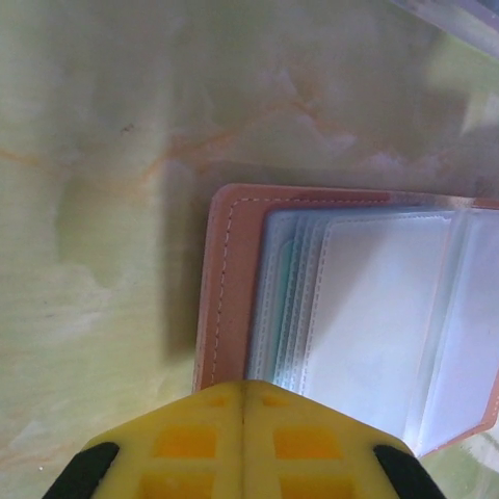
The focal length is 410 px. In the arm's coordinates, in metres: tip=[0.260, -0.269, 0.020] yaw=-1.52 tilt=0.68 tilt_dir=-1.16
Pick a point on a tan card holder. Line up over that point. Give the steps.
Tan card holder: at (231, 281)
Going straight down, the gripper lands at: (243, 376)
Offset right in the picture ≈ -0.004 m
Offset up in the picture ≈ 0.025 m
Picture right, in the arm's axes = (cos(yaw), sin(yaw)) = (cos(-1.52), sin(-1.52)) = (0.051, -0.999)
Picture up, in the arm's axes = (-sin(yaw), cos(yaw)) = (0.999, 0.051)
Move = offset right × picture right + offset up × picture up = -0.004 × (0.051, -0.999) + 0.025 × (0.999, 0.051) = (0.025, 0.005) m
Target = tip + move = (0.260, -0.269) + (0.025, 0.005) = (0.285, -0.264) m
Distance to move = √(0.025² + 0.005²) = 0.025 m
Already lined up (within 0.02 m)? 0.025 ≥ 0.02, so no
